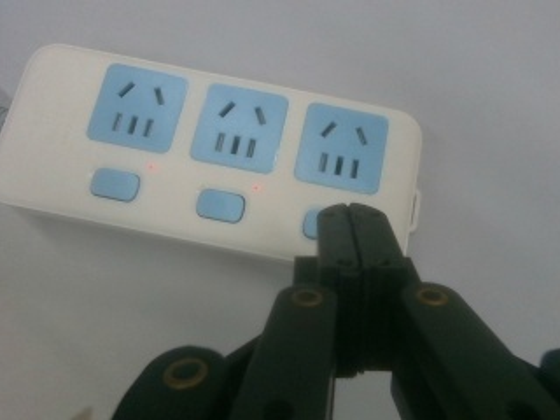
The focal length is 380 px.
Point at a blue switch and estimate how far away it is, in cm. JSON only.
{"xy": [114, 184], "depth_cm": 14.6}
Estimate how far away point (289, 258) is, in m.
0.145
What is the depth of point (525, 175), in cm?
18.6
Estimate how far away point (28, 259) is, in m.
0.168
